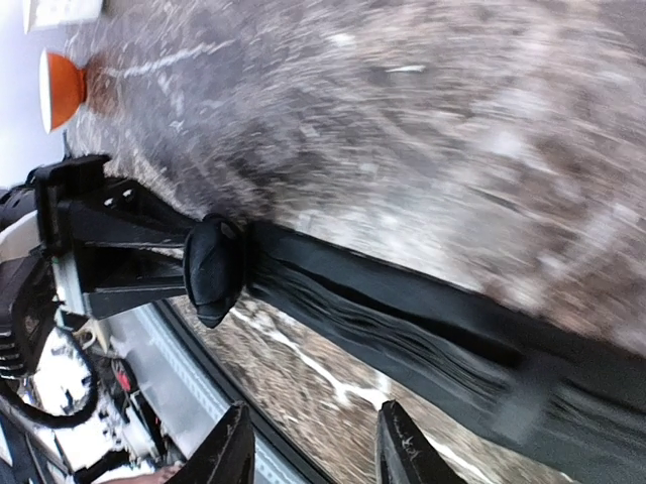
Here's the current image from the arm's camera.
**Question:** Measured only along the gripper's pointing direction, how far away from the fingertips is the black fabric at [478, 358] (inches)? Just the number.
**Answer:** 0.8

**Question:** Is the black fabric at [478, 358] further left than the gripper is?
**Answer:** nope

